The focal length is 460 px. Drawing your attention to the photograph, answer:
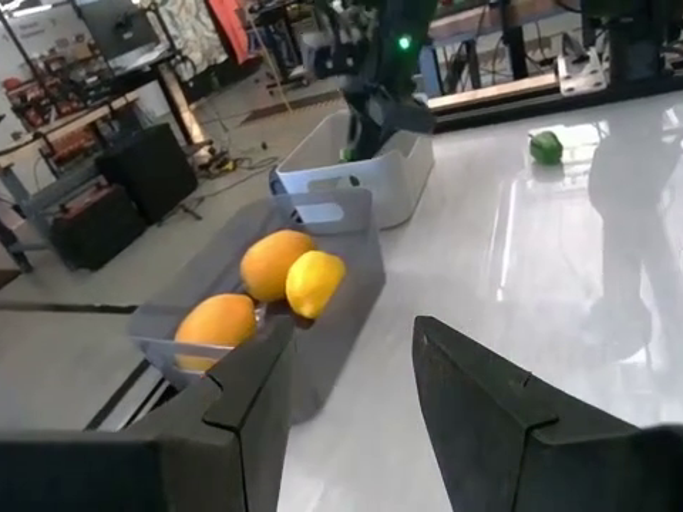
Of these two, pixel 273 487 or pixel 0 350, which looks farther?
pixel 0 350

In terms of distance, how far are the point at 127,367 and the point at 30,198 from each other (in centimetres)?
179.9

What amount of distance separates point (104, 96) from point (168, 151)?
741 mm

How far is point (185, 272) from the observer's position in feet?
1.25

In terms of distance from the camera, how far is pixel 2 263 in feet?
11.66

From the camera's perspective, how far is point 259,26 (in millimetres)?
4567

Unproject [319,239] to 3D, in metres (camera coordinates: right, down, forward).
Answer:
(-0.022, -0.015, 0.438)

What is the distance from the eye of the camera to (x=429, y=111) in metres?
0.40

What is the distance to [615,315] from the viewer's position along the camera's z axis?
305 mm

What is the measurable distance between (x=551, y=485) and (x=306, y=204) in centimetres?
39.4

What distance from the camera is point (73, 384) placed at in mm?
1955

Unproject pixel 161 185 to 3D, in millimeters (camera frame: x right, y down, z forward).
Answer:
(-1326, -517, 3323)

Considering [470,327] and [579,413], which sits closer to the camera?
[579,413]

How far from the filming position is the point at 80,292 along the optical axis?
9.013ft

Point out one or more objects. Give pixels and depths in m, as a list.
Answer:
- lemon (315,282): 0.365 m

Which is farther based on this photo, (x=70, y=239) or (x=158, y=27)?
(x=158, y=27)

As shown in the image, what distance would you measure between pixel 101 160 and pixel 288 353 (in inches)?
139.64

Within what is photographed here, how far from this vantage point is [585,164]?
0.47 meters
